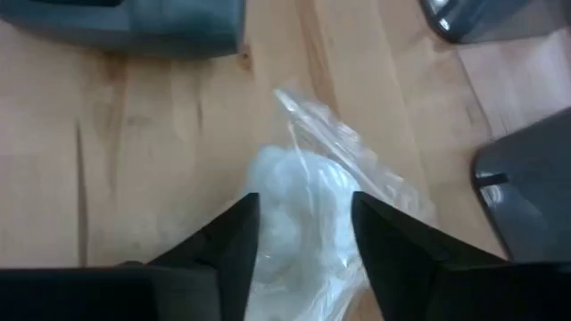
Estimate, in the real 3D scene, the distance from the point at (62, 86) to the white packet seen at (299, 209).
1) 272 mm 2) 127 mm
2) 127 mm
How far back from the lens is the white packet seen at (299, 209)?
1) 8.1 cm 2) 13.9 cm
2) 13.9 cm
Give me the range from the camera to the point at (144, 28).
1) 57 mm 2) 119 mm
2) 119 mm
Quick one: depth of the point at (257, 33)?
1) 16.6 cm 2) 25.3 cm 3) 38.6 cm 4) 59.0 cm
1) 16.6 cm
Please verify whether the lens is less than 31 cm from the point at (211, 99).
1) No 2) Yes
2) Yes
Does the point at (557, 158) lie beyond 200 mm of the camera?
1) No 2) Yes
1) No
